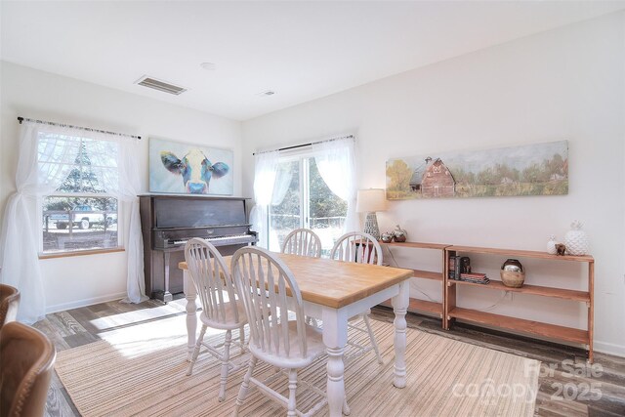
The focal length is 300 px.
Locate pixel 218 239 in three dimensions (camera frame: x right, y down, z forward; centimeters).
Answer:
(-128, 43, 413)

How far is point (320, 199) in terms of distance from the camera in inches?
169

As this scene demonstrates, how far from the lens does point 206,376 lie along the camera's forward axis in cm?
212

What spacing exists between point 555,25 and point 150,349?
14.3 feet

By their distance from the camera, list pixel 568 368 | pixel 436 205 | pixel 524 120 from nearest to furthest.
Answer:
pixel 568 368 < pixel 524 120 < pixel 436 205

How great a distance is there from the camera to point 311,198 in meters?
4.43

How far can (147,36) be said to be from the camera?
2.68 meters

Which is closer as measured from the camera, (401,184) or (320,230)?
(401,184)

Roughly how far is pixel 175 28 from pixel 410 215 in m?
2.88

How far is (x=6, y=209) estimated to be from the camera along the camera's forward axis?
3.07 meters

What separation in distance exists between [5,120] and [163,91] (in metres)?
1.60

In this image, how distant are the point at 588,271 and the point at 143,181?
4.85m

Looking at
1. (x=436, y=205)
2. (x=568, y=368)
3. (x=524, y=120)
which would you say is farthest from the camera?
(x=436, y=205)

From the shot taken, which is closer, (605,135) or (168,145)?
(605,135)

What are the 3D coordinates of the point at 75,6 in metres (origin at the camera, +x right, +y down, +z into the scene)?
(-1.79, -1.53, 2.29)

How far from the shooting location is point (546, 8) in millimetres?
2338

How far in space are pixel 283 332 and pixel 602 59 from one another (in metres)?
3.18

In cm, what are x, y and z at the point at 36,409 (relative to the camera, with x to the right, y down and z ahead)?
(-58, 42, 64)

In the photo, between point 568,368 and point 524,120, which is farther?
point 524,120

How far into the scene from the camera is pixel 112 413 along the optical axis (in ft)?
5.72

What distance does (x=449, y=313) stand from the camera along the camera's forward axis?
288 centimetres

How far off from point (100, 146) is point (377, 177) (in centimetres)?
338

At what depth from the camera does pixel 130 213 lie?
153 inches
